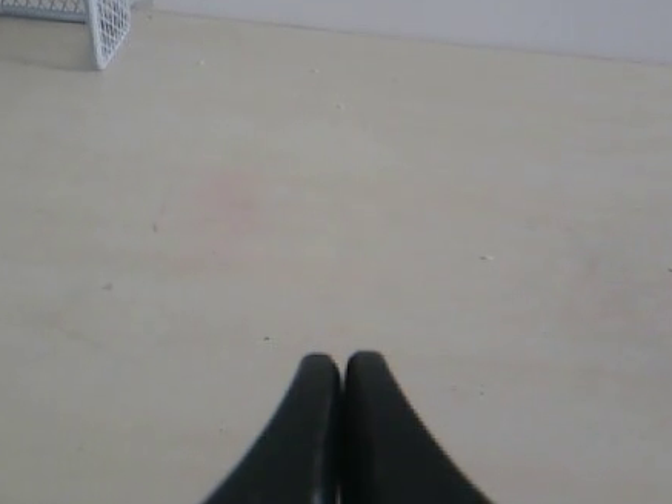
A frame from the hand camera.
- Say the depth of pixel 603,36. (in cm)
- 62.9 centimetres
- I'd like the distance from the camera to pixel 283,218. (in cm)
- 44.0 centimetres
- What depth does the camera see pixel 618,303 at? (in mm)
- 404 millimetres
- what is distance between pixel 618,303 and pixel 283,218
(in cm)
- 19.0 centimetres
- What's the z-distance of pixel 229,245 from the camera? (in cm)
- 41.8 centimetres
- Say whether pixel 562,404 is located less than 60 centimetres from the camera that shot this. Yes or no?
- Yes
